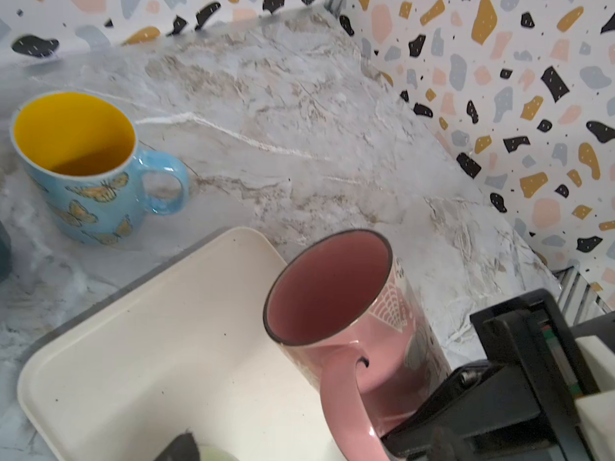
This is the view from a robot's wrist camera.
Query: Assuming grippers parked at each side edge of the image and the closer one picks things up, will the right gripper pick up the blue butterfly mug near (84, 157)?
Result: no
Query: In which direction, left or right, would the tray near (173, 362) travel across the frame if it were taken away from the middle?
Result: left
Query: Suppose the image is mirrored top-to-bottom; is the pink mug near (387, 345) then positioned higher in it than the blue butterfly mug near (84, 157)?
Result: yes
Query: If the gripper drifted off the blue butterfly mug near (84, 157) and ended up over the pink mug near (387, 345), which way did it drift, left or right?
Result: right
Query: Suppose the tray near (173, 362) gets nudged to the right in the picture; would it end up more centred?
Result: yes
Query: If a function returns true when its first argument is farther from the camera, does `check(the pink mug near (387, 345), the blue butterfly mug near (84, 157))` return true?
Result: no
